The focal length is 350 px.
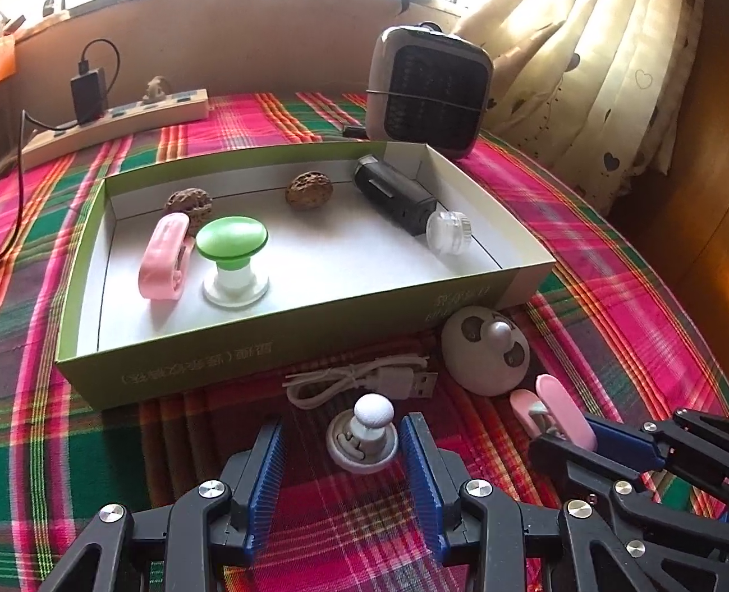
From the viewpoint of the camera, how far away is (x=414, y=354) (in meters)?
0.144

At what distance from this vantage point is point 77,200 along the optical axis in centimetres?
20.4

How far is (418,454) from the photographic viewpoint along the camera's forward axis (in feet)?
0.294

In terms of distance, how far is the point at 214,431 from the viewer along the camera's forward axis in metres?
0.115

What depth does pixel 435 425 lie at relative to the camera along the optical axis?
0.135 metres

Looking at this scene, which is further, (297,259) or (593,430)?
(297,259)

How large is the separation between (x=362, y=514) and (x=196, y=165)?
21.3cm

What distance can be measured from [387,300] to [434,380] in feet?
0.131

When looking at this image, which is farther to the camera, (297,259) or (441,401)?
(297,259)

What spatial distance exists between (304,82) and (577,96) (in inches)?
22.62

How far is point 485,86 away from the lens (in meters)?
0.277

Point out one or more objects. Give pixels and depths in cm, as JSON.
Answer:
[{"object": "small white knobbed suction cup", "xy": [363, 439], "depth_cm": 10.6}]

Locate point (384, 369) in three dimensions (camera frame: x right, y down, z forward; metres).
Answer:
(0.008, 0.028, 0.133)

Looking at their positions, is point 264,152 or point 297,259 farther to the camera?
point 264,152

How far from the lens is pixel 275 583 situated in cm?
8.1

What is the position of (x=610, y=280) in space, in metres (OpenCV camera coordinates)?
(0.222, -0.021, 0.255)

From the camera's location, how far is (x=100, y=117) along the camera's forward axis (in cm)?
28.6

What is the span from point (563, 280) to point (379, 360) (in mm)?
179
